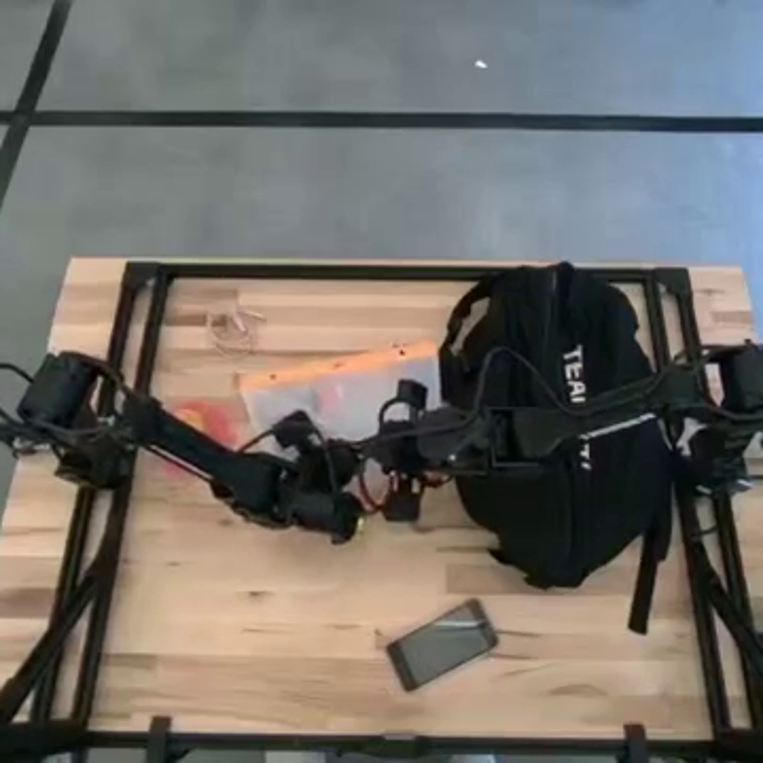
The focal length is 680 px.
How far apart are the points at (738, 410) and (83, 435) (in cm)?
67.0
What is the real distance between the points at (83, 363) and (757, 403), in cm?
69.6
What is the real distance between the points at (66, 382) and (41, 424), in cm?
4.8
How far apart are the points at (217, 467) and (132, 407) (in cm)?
12.4
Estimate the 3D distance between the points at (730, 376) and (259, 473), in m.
0.541
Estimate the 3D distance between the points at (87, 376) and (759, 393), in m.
0.691
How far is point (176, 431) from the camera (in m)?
0.733
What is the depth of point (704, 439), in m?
0.912
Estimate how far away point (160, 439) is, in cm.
71.6
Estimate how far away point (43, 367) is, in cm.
69.2
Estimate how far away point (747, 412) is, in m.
0.688
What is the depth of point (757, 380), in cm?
68.6
